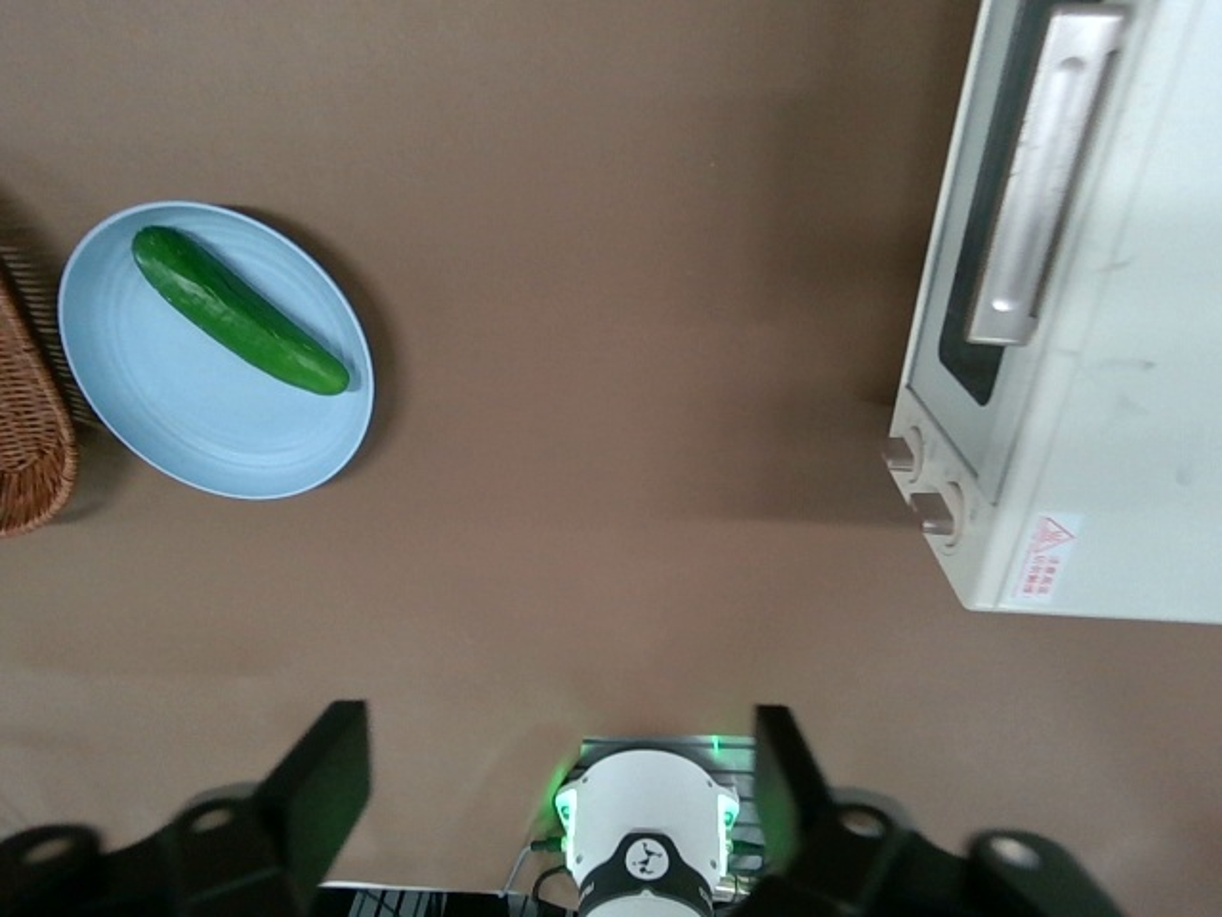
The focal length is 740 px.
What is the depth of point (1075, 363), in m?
0.318
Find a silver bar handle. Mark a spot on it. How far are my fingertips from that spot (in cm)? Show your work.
Where the fingertips would meet: at (573, 712), depth ≈ 15.5 cm
Silver bar handle: at (1083, 29), depth ≈ 27.6 cm
Forward = object depth - fingertip depth = 27.6 - 15.5 = 12.1 cm
Right of the fingertips ≈ 18.5 cm
Down from the fingertips ≈ -21.6 cm
Total distance = sqrt(forward^2 + right^2 + down^2) = sqrt(12.1^2 + 18.5^2 + (-21.6)^2) = 30.9 cm
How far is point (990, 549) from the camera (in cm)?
36.6
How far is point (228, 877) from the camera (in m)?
0.081
